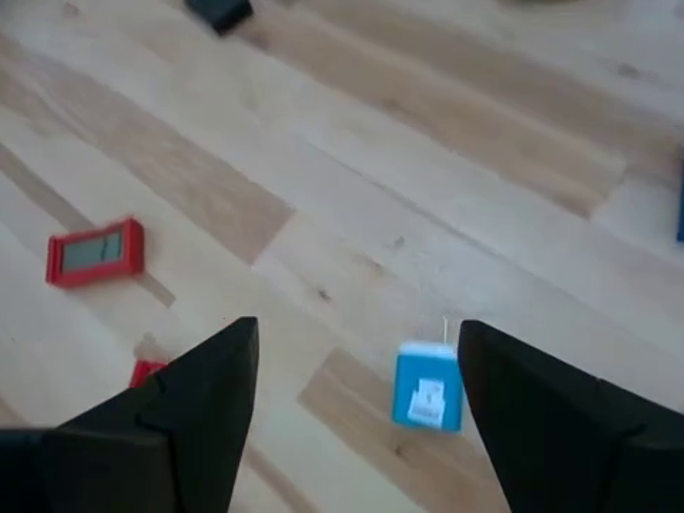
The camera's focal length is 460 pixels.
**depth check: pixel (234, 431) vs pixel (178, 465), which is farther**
Pixel (234, 431)

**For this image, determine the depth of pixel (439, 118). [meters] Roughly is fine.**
0.30 meters

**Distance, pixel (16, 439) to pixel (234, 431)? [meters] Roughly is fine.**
0.05 meters

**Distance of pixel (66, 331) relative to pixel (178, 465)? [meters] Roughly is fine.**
0.28 meters

